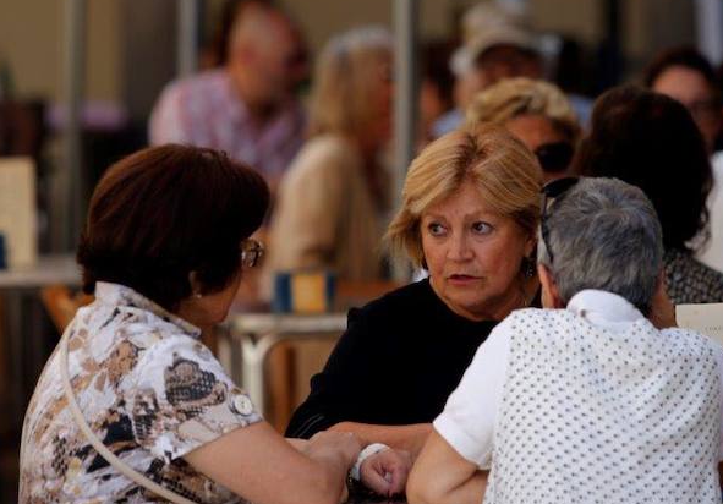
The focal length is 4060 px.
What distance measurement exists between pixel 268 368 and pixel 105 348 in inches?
208

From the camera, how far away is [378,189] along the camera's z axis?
14876 millimetres

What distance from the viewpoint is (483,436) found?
19.1ft

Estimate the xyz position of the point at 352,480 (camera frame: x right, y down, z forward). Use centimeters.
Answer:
(-1, 36, 648)

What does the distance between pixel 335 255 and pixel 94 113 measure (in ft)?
29.1

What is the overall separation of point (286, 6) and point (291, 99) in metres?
10.9

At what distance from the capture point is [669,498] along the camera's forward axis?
18.6 feet

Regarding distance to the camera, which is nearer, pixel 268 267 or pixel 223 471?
pixel 223 471

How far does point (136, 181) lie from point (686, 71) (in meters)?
6.47

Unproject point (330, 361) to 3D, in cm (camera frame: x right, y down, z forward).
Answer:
(-6, 20, 742)

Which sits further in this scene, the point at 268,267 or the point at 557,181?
the point at 268,267

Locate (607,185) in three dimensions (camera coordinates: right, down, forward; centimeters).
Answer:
(37, -10, 611)

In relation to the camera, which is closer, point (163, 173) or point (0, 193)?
point (163, 173)

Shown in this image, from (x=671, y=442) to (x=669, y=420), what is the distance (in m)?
0.03

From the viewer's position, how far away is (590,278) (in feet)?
19.3

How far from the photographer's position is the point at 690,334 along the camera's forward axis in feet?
19.2

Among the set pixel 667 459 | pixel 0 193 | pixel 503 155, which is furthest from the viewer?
pixel 0 193

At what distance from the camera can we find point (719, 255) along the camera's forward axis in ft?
36.1

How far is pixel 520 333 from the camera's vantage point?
5715 mm

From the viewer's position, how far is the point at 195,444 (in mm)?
5967

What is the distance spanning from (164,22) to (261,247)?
17.8 metres

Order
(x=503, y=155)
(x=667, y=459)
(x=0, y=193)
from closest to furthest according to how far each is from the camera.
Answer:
(x=667, y=459) → (x=503, y=155) → (x=0, y=193)

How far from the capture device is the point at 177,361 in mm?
6061
